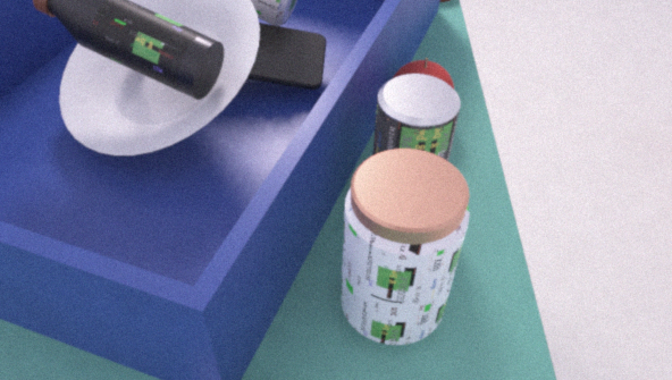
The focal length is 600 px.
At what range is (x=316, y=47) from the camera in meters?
0.678

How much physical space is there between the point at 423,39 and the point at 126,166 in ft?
1.309

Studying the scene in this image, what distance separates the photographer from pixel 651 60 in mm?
2252

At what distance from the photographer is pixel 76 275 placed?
0.362 m

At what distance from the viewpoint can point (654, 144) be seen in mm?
1909

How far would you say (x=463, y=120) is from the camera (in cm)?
65.2

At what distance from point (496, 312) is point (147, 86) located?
15.69 inches

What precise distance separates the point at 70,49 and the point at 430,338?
0.549 metres

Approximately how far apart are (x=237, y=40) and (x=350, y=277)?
0.934ft

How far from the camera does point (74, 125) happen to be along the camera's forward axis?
0.584 m

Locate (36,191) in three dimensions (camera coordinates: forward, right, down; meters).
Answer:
(0.562, -0.276, 0.002)

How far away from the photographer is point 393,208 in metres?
0.373

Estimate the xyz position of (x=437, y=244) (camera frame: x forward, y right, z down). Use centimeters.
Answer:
(37.4, 6.4, 3.5)

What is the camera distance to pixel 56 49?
2.345ft

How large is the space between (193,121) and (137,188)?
0.084m

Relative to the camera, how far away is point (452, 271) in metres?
0.412

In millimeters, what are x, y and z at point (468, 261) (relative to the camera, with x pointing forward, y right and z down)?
(515, 115, 62)
